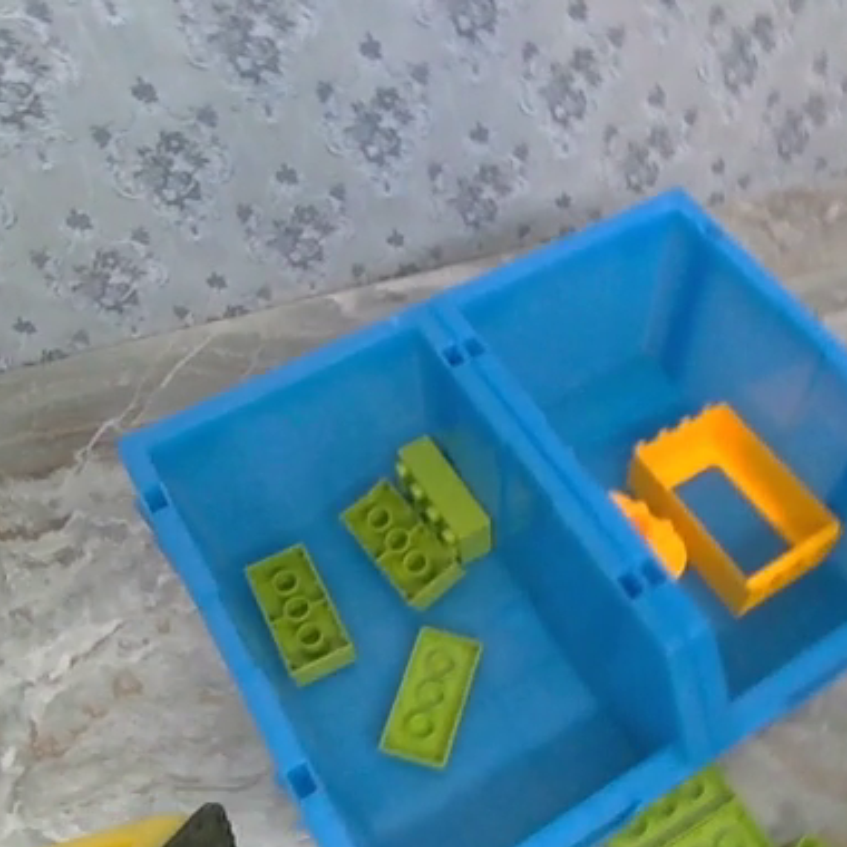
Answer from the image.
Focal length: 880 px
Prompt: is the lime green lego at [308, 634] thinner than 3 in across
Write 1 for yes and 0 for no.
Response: 1

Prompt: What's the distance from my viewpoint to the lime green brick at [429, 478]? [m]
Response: The camera is 0.455 m from the lime green brick at [429, 478].

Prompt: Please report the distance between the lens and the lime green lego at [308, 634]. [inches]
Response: The lime green lego at [308, 634] sits about 16.9 in away.

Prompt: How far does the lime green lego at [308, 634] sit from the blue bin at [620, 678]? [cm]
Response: My estimate is 15.4 cm.

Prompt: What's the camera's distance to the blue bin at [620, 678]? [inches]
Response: Somewhere near 15.3 in.

